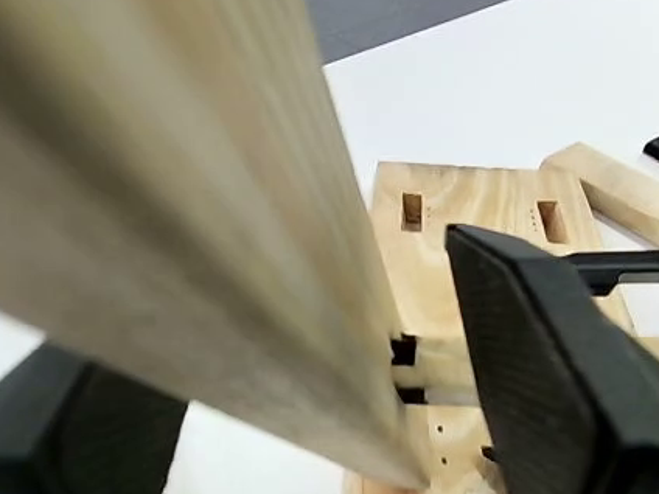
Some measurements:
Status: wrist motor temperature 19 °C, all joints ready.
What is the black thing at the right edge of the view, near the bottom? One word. Gripper
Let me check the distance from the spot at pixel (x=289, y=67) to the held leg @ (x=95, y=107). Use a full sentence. Measured in 3D, the distance from the spot at pixel (x=289, y=67) to the held leg @ (x=95, y=107) is 5.0 cm.
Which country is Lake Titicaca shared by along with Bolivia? Lake Titicaca is shared by Bolivia and Peru.
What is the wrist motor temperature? The wrist motor temperature is 19 °C.
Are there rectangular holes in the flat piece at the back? Yes, it has two rectangular holes.
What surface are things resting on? A plain white tabletop
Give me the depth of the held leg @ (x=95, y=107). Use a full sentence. Relative to the camera, the held leg @ (x=95, y=107) sits at a depth of 3.4 cm.
